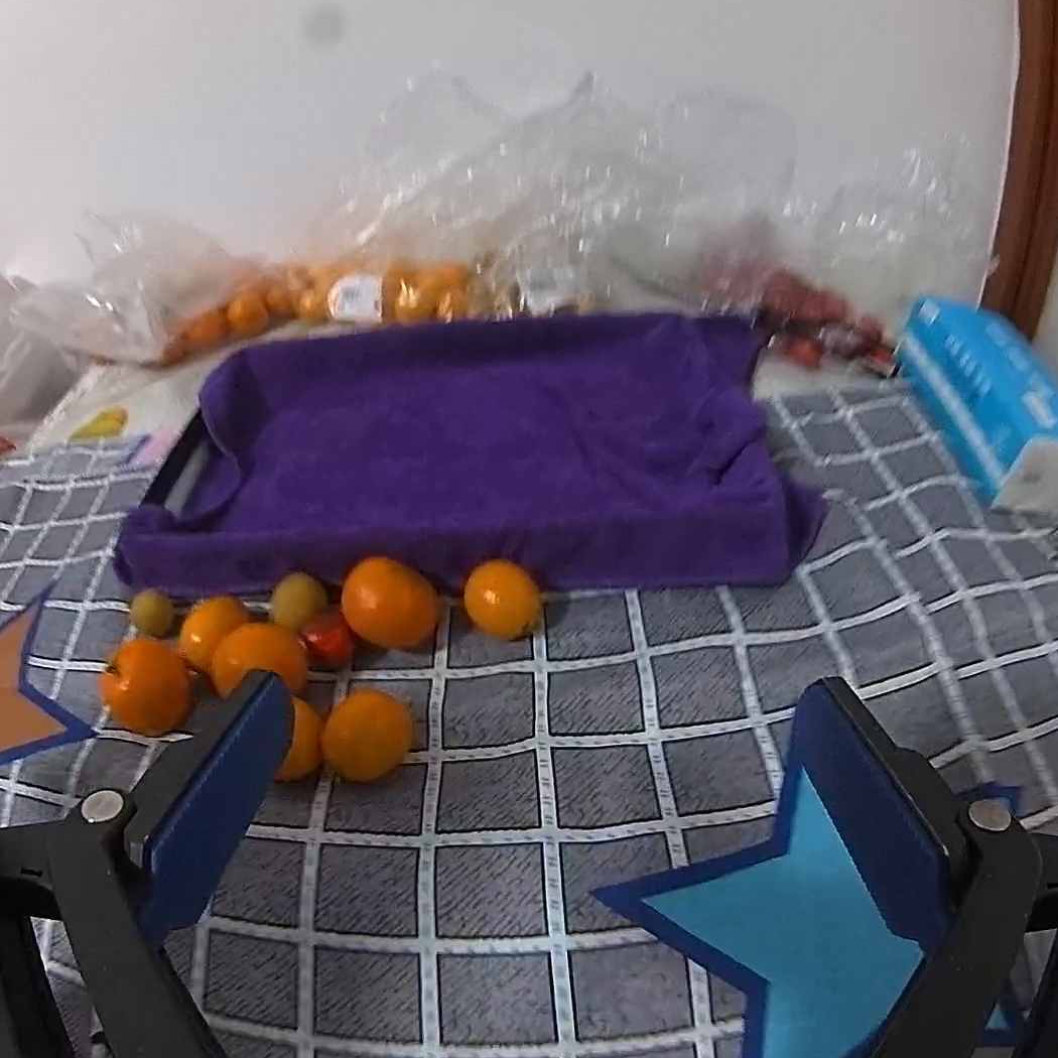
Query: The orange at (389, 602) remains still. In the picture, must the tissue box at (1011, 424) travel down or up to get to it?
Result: down
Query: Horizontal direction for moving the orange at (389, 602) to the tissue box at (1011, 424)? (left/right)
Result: right
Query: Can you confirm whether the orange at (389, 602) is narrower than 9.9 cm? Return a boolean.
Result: true
